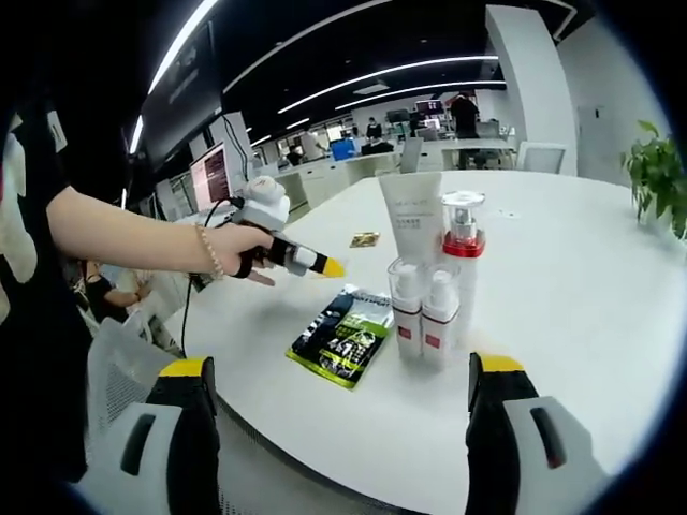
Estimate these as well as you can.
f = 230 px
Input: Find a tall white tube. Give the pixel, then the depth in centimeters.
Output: 411,218, 20 centimeters
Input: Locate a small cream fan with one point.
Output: No small cream fan in view.
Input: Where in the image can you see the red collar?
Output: 463,249
